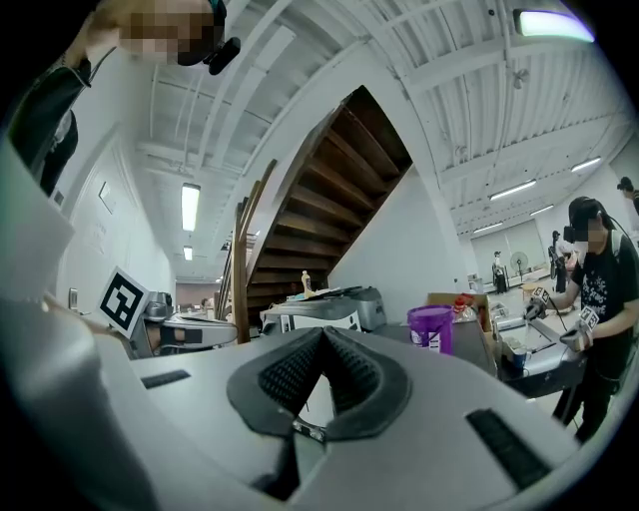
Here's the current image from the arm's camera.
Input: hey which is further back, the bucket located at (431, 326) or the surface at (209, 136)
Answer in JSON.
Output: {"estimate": "surface at (209, 136)"}
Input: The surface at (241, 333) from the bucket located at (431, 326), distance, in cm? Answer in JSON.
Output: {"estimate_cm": 177.7}
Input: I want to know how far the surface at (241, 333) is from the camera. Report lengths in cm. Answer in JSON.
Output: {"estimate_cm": 145.9}
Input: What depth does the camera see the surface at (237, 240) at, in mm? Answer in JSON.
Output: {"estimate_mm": 1724}
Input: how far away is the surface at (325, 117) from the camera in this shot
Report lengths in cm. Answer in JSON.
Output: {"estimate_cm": 92.5}
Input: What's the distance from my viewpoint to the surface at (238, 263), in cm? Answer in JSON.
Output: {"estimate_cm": 165.9}
